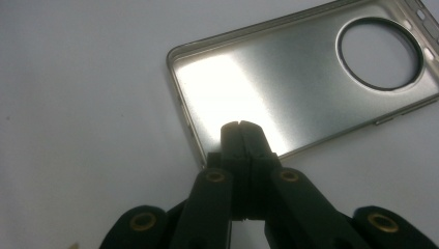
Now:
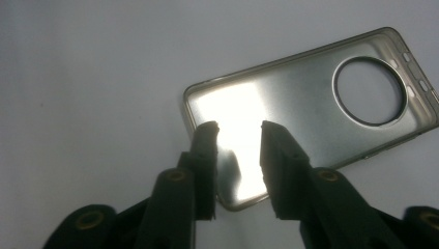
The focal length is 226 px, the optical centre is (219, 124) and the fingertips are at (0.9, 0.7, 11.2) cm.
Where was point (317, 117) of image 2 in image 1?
[319, 82]
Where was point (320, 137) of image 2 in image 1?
[323, 103]
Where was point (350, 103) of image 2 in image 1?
[357, 66]
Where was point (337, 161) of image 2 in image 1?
[344, 127]
